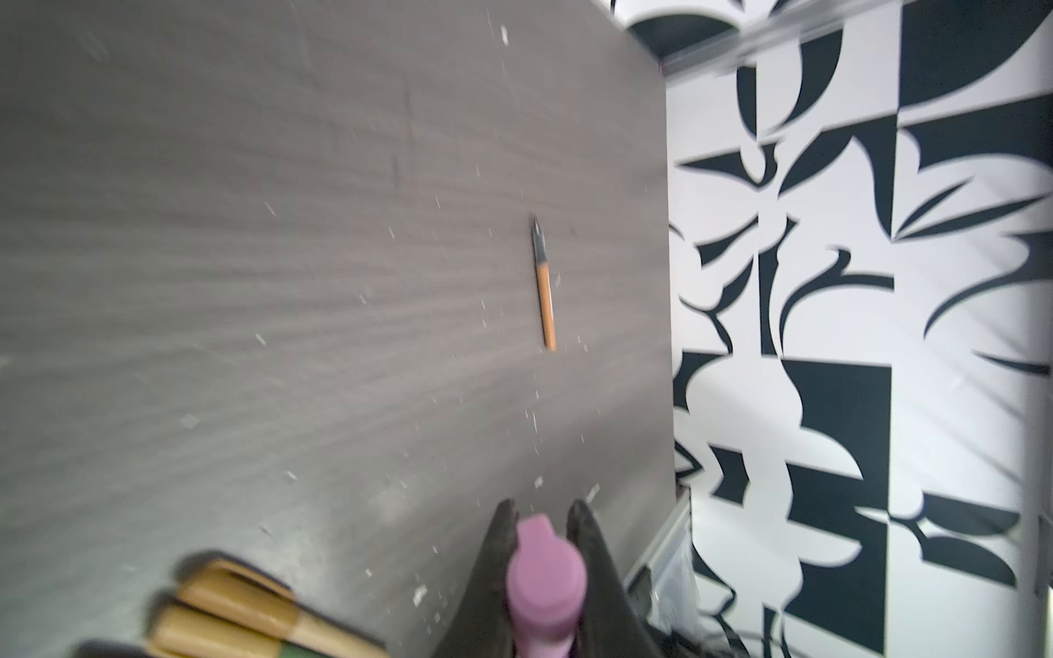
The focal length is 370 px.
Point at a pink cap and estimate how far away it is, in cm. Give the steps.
Pixel: (546, 574)
Endpoints: (504, 585), (587, 585)
Size in the image = 587 - 504 = 83 px
Actual size: about 1.4 cm
Depth = focal length * actual size / size in the image = 370 * 1.4 / 83 = 6.2 cm
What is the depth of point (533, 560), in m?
0.070
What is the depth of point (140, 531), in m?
0.157
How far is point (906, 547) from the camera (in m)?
0.532
